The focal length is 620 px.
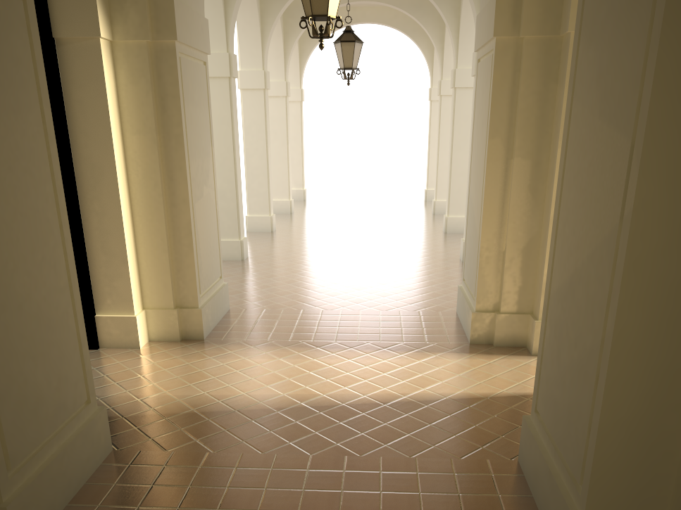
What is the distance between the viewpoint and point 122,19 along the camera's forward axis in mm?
7379

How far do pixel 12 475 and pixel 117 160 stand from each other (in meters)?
4.44

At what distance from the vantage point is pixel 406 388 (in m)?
6.49

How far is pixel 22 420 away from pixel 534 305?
5867 mm

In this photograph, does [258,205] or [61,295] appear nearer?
[61,295]

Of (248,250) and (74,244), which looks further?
(248,250)

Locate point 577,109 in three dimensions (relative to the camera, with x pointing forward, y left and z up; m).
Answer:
(4.15, -1.52, 0.91)

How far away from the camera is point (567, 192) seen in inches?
168

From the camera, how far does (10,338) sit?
3928 mm

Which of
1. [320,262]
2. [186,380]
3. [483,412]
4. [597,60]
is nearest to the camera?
[597,60]

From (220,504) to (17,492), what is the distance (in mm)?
1362

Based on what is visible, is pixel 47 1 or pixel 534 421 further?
pixel 47 1

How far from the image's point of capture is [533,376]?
681cm

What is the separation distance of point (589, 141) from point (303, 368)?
423 centimetres

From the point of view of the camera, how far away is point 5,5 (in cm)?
416

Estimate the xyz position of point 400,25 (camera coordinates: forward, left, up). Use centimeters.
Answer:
(2329, -210, 792)

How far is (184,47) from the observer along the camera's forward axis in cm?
785

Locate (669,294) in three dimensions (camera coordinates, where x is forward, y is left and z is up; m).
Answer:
(3.21, -1.71, -0.20)

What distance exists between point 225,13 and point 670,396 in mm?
11272

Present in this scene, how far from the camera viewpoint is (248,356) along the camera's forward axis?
7.51m

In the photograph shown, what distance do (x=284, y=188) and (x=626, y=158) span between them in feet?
58.4

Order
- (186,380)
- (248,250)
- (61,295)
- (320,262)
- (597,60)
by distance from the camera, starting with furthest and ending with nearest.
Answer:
(248,250), (320,262), (186,380), (61,295), (597,60)

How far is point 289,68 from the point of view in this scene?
932 inches
